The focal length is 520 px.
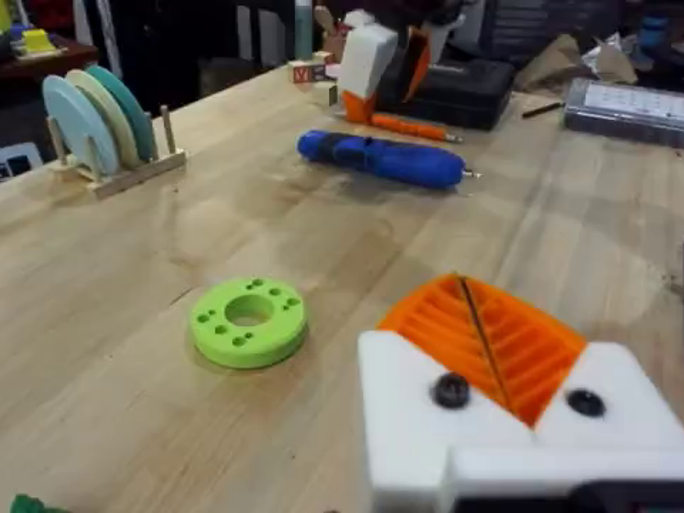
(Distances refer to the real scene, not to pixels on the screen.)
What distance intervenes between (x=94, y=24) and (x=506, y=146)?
8.271ft

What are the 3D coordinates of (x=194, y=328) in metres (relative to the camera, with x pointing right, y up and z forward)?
(-0.109, -0.053, 0.381)

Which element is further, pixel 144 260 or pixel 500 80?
pixel 500 80

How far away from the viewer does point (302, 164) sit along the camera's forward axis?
66.2cm

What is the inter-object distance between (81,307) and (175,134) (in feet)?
1.212

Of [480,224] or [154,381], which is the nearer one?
[154,381]

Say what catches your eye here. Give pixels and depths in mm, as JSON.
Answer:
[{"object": "disc rack", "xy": [106, 120], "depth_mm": 543}]

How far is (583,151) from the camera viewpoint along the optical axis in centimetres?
72.2

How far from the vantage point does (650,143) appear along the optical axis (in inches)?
29.61

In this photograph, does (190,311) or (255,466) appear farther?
(190,311)

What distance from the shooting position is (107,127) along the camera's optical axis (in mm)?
541

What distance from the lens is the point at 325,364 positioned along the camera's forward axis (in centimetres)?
38.2

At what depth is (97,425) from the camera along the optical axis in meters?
0.332

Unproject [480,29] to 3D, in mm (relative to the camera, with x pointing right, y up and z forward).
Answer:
(396, 648, 1494)

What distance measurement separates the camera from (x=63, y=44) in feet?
4.914

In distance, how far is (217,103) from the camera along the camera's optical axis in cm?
83.9

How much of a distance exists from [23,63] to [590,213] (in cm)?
141.1

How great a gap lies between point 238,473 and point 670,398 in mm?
303
